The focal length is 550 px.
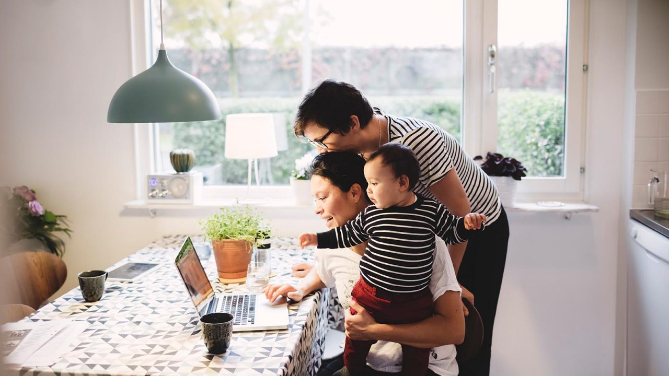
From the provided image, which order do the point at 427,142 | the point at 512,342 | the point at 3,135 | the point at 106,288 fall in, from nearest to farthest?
the point at 3,135 < the point at 427,142 < the point at 106,288 < the point at 512,342

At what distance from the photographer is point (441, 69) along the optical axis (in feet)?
9.37

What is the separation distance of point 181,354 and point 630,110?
7.46 feet

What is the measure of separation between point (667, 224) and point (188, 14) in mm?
2464

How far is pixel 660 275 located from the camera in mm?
2236

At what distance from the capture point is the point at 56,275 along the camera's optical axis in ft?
8.16

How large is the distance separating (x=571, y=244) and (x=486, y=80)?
0.92 meters

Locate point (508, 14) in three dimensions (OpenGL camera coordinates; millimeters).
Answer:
(865, 860, -2750)

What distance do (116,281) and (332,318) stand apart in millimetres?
854

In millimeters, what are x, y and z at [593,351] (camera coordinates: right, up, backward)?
(1304, -823, -2785)

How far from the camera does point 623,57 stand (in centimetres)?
265

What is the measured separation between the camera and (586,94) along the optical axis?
107 inches

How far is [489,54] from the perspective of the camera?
275 cm

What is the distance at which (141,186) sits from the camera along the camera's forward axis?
9.65 ft

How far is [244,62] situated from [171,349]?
6.02 ft

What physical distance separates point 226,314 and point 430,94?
5.92ft

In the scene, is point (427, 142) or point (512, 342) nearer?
point (427, 142)

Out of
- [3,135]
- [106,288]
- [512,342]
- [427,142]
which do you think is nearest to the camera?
[3,135]

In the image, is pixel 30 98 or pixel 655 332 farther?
pixel 30 98

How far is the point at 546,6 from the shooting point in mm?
2738

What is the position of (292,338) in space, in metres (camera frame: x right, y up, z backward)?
(-0.12, -0.42, -1.55)

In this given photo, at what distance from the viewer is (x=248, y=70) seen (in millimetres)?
2945

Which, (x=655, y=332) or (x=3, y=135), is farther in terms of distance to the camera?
(x=655, y=332)
